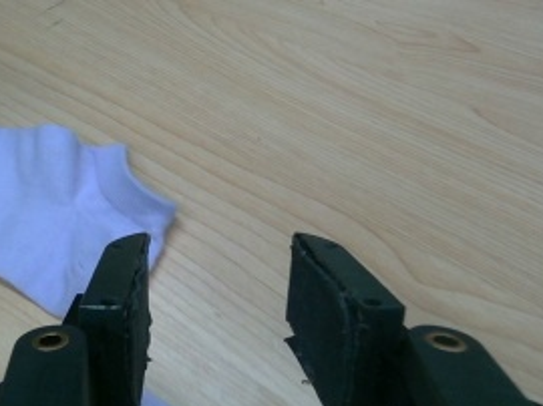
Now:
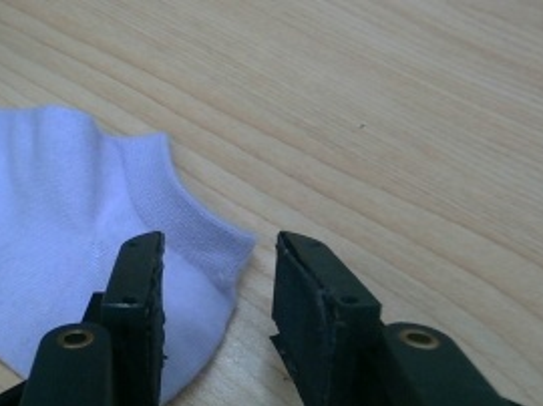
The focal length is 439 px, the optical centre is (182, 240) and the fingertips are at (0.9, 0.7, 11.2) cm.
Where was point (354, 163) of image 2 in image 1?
[251, 162]
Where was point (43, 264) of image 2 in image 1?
[39, 225]
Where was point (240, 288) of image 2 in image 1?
[167, 239]
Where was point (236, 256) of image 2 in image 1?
[163, 216]
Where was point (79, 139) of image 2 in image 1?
[65, 146]
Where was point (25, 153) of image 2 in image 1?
[27, 156]
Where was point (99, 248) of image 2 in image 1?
[76, 215]
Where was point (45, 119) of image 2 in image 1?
[42, 134]
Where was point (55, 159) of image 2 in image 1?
[48, 159]
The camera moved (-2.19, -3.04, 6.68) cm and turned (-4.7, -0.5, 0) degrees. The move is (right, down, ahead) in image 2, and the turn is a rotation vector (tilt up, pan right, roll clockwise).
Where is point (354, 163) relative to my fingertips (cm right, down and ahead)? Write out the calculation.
Same point in image 1: (251, 162)
Lens distortion: small
With the camera's turn undone = (251, 162) rotated by (4.7, 0.5, 0) degrees = (256, 124)
Shift in x = 256 − 354 = -98 px
Pixels from centre = 256 − 182 = 74 px
Depth = (focal length × move right − pixels from centre × move ahead) ÷ shift = (439 × (-2.19) − 74 × 6.68) ÷ (-98) = (-961.41 − 494.32) ÷ (-98) = -1455.73 ÷ (-98) = 14.9 cm
Right of the camera = (x − centre x) × depth ÷ focal length = (354 − 182) × 14.9 ÷ 439 = 5.8 cm
Down from the camera = (y − centre y) × depth ÷ focal length = (163 − 240) × 14.9 ÷ 439 = -2.6 cm
Offset = (right, down, depth) − fingertips = (5.8, -2.6, 14.9) − (0.9, 0.7, 11.2) = (4.9, -3.3, 3.7) cm
Between the fingers? no
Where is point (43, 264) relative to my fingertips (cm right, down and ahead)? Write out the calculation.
Same point in image 1: (39, 225)
Lens distortion: small
With the camera's turn undone = (39, 225) rotated by (4.7, 0.5, 0) degrees = (42, 189)
Shift in y = 189 − 264 = -75 px
Pixels from centre = 189 − 240 = -51 px
Depth = (focal length × move down − pixels from centre × move ahead) ÷ shift = (439 × (-3.04) − (-51) × 6.68) ÷ (-75) = (-1334.56 − (-340.68)) ÷ (-75) = -993.88 ÷ (-75) = 13.3 cm
Right of the camera = (x − centre x) × depth ÷ focal length = (43 − 182) × 13.3 ÷ 439 = -4.2 cm
Down from the camera = (y − centre y) × depth ÷ focal length = (264 − 240) × 13.3 ÷ 439 = 0.7 cm
Offset = (right, down, depth) − fingertips = (-4.2, 0.7, 13.3) − (0.9, 0.7, 11.2) = (-5.1, 0.0, 2.1) cm
Between the fingers? no
